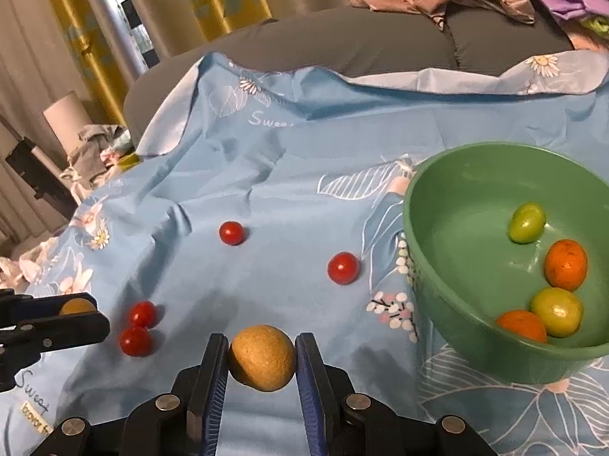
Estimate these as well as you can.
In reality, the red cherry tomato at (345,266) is 2.7 centimeters wide.
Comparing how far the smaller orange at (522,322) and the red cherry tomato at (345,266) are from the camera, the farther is the red cherry tomato.
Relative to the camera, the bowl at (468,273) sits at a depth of 22.2 centimeters.
